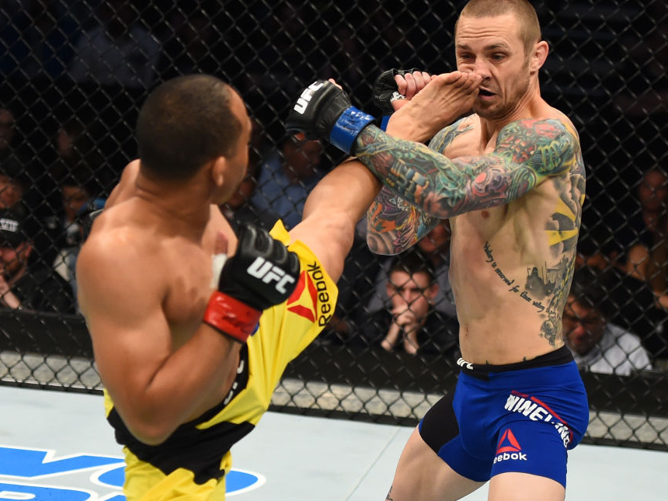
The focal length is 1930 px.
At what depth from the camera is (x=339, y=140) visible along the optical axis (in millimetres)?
3442

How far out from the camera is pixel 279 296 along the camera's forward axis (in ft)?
8.73

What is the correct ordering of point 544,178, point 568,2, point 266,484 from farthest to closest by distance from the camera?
point 568,2 → point 266,484 → point 544,178

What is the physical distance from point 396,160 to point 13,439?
3146 millimetres

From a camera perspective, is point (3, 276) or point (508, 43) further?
point (3, 276)

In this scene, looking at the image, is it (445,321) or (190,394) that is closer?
(190,394)

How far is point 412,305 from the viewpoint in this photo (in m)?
7.70

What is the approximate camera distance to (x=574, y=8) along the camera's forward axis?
8.81 m

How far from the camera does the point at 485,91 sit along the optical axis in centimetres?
378

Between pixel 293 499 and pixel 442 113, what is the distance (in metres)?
2.26

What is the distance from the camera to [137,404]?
2664 millimetres

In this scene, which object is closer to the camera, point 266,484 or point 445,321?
point 266,484

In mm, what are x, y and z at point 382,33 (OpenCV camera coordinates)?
(203, -908, 8058)

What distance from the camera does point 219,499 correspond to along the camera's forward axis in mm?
3109

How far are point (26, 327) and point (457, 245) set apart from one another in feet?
13.6

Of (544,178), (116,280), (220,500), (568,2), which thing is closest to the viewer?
(116,280)

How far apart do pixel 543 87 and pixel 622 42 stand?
43cm

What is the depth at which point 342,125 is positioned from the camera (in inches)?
135

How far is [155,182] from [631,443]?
14.6 ft

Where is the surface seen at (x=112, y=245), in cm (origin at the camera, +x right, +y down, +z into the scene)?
(-31, -1, 266)

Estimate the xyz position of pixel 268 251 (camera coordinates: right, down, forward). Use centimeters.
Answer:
(-9, 0, 267)

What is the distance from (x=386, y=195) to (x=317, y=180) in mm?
3925

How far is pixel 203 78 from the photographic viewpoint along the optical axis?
2.75 meters
